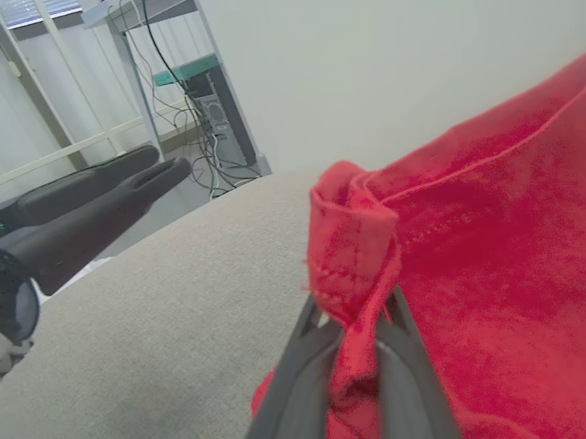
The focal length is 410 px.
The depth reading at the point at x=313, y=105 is 39.2 in.
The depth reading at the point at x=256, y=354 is 11.5 in.
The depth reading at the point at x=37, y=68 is 91.5 in.
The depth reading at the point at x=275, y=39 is 38.8 in.
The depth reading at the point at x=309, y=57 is 36.5 in.
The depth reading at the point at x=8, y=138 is 89.3 in.
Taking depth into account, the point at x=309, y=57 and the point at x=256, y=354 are 30.8 in apart.
